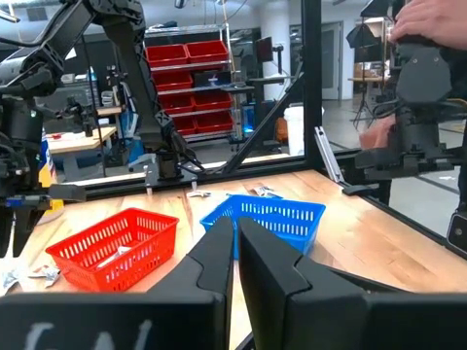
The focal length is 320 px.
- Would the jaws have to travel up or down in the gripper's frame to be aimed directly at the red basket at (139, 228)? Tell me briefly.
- Shift down.
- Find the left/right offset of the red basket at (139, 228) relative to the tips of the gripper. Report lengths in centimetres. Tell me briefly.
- About 12.2 cm to the left, I think.
